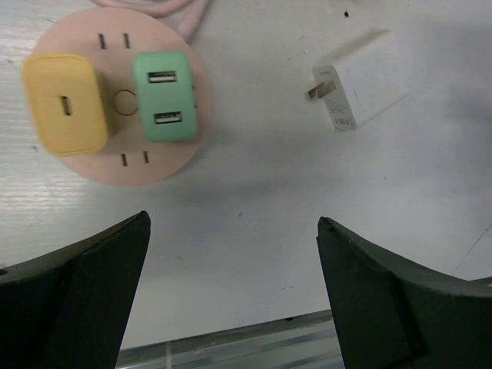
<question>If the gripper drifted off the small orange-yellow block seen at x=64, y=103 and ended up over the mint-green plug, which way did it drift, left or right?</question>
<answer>right</answer>
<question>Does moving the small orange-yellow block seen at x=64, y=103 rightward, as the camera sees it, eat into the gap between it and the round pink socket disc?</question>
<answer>yes</answer>
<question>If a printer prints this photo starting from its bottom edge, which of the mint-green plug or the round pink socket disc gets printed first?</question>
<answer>the round pink socket disc</answer>
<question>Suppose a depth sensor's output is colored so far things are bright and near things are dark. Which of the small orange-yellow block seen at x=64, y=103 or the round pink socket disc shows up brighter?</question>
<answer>the round pink socket disc</answer>
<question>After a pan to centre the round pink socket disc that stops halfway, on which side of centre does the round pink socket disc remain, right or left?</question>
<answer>left</answer>
